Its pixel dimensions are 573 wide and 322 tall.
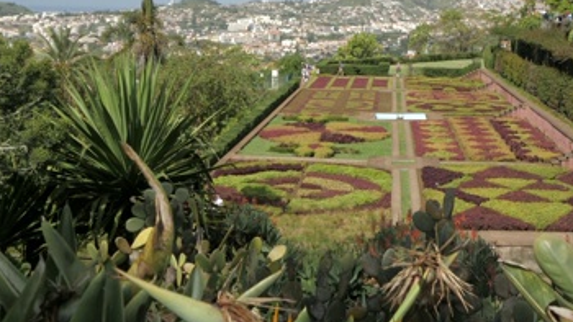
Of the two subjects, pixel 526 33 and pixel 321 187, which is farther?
pixel 526 33

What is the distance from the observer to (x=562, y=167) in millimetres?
19193

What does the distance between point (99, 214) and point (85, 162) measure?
0.50m

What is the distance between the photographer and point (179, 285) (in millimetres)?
2371

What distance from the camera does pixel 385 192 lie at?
1688cm

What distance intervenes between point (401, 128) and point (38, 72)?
16.3m

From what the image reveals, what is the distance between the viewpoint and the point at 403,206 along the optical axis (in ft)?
51.4

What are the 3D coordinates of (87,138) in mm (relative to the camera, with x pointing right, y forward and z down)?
(-1383, 5720, -162)

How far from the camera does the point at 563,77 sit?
87.6ft

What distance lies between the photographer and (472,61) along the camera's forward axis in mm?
52200

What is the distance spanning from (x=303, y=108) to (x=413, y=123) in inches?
215

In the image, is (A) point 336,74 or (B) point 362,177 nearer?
(B) point 362,177

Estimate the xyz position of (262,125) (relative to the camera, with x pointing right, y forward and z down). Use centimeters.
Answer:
(-75, 2611, -117)

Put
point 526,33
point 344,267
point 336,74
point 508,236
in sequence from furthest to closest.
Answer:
1. point 336,74
2. point 526,33
3. point 508,236
4. point 344,267

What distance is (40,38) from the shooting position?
2666 cm

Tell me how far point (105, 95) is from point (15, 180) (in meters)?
1.12

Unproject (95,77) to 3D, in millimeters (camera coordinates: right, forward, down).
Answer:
(-1340, 5760, -591)

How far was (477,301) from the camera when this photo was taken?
3.21 metres

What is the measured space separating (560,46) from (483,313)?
27074 millimetres

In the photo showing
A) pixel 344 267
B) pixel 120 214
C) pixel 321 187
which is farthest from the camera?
pixel 321 187

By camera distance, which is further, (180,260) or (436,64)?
(436,64)

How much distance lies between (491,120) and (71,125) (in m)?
23.3

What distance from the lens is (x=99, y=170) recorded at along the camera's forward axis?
5.82 meters
